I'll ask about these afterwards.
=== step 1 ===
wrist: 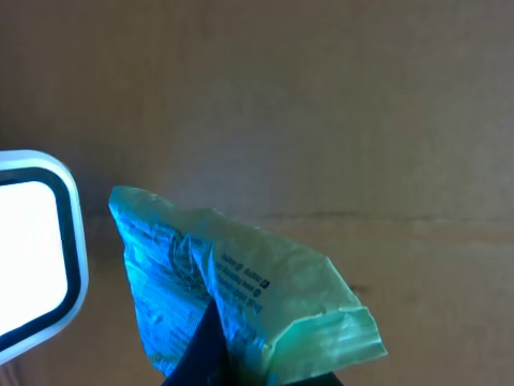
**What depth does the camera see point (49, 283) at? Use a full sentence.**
Point (49, 283) is at a depth of 15.7cm.

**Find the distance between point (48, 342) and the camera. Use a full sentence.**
The camera sees point (48, 342) at a depth of 24.1cm.

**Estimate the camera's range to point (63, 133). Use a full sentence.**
By my estimate, point (63, 133) is 21.6cm from the camera.

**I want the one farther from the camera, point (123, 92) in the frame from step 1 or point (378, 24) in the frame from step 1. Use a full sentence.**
Of point (123, 92) in the frame from step 1 and point (378, 24) in the frame from step 1, the more distant from the viewpoint is point (123, 92) in the frame from step 1.

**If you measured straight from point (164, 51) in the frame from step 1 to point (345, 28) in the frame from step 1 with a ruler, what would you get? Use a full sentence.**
Between point (164, 51) in the frame from step 1 and point (345, 28) in the frame from step 1, the distance is 10.1cm.

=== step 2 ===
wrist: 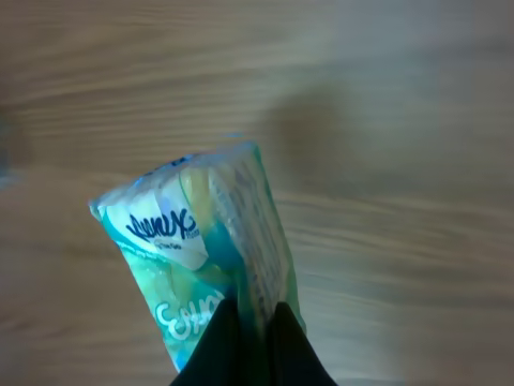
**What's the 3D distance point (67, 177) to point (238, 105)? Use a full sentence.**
Measured in 3D, the distance from point (67, 177) to point (238, 105) is 17.5cm.

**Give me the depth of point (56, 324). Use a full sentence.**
In camera coordinates, point (56, 324) has a depth of 36.9cm.

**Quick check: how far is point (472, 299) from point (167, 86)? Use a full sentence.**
The vector from point (472, 299) to point (167, 86) has a length of 30.6cm.

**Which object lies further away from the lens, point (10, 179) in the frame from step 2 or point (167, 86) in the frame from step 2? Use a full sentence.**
Out of point (10, 179) in the frame from step 2 and point (167, 86) in the frame from step 2, the one further from the camera is point (10, 179) in the frame from step 2.

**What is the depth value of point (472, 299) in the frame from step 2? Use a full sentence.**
The estimated depth of point (472, 299) in the frame from step 2 from the camera is 28.0cm.

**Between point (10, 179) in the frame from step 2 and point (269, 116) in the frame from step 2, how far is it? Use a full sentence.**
The real-world distance between point (269, 116) in the frame from step 2 and point (10, 179) in the frame from step 2 is approximately 25.9cm.

